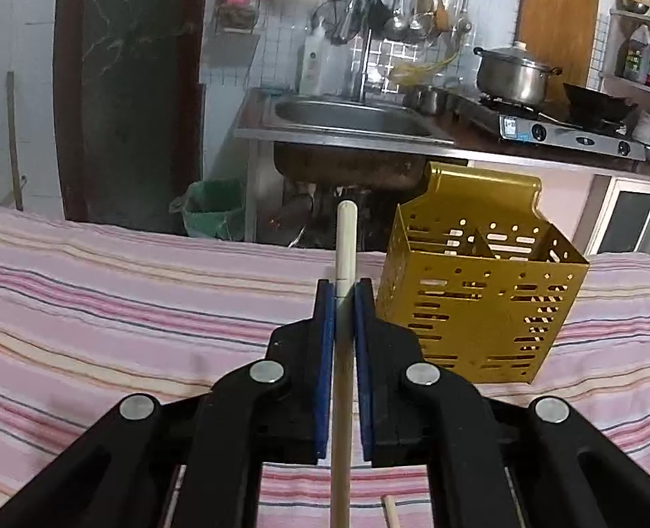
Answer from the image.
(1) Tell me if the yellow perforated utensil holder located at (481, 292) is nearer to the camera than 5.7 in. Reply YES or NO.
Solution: NO
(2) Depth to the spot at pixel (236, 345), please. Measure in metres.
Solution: About 0.349 m
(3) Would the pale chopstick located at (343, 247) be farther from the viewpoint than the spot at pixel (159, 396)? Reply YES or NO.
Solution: NO
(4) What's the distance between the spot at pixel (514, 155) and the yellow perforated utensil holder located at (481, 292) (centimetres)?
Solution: About 92.9 cm
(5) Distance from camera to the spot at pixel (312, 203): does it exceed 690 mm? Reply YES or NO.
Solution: YES
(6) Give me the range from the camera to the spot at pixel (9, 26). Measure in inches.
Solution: About 44.1 in
